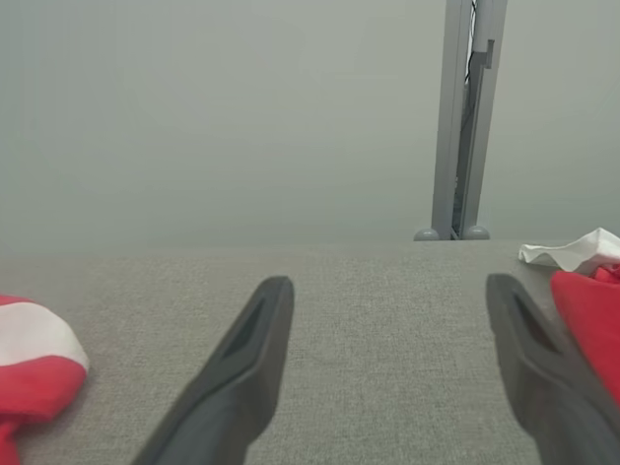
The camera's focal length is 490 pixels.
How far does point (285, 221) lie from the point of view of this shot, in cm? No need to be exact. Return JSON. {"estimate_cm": 71}
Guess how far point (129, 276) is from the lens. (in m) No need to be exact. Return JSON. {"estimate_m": 0.39}
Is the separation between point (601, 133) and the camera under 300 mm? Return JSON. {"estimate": false}
